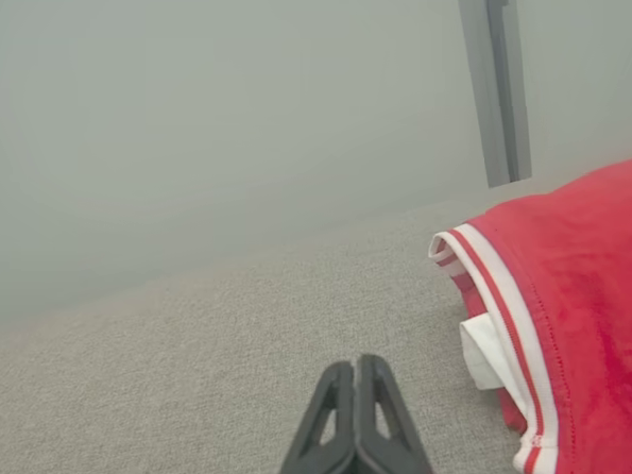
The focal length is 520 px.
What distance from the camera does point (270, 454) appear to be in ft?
0.782

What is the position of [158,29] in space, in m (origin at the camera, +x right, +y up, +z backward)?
(-0.188, 0.248, -0.658)

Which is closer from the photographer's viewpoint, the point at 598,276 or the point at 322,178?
the point at 598,276

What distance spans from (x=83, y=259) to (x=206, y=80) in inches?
12.92

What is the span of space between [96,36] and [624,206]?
63.5 centimetres

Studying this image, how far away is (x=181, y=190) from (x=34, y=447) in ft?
1.590

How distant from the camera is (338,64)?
0.679 meters

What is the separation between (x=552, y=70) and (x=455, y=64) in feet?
0.414

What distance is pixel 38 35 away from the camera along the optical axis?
65.5 centimetres

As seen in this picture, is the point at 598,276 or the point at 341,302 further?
the point at 341,302

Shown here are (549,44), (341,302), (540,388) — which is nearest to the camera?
(540,388)

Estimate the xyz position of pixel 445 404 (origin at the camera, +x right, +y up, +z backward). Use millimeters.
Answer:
(59, -77, -232)

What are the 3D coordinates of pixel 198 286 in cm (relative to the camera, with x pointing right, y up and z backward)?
(-9.4, -4.0, -42.2)

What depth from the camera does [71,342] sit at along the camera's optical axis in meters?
0.415

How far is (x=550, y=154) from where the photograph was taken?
0.721 metres

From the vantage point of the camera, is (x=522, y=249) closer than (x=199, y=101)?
Yes

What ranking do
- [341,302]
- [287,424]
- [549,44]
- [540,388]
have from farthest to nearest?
1. [549,44]
2. [341,302]
3. [287,424]
4. [540,388]

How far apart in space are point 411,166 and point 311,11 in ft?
0.780

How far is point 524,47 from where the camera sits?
0.659 meters

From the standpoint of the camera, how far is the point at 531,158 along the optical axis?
72.7 centimetres

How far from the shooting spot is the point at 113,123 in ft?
2.316

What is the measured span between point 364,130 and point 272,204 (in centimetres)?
16.8

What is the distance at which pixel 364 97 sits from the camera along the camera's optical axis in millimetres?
697
